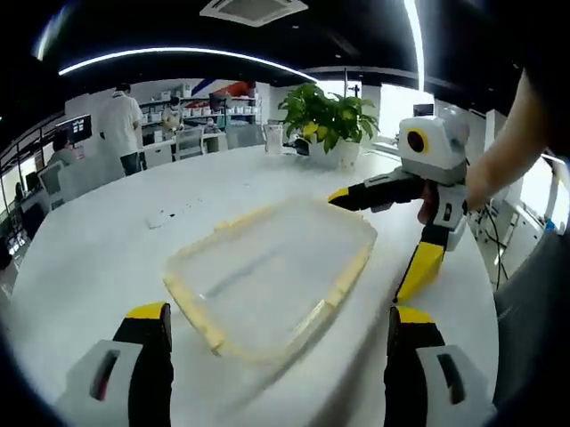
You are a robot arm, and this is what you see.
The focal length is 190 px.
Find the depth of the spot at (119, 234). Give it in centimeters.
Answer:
25.6 cm
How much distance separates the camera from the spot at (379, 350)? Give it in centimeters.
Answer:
12.2 cm
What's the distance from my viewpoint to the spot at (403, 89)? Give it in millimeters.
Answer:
3441 mm
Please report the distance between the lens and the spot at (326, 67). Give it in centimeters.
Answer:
418.9 cm
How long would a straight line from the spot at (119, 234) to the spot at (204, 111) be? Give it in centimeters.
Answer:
585.7 cm
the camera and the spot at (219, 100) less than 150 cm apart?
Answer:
no
